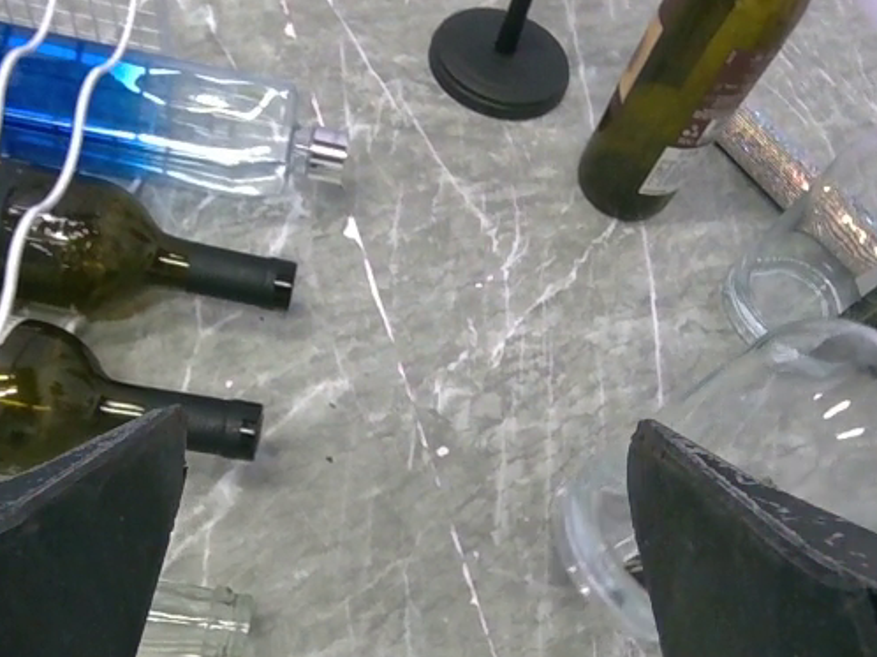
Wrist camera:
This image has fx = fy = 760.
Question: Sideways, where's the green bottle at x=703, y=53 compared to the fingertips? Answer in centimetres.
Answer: 15.8 right

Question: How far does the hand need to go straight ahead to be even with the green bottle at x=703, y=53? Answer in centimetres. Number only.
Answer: 32.6

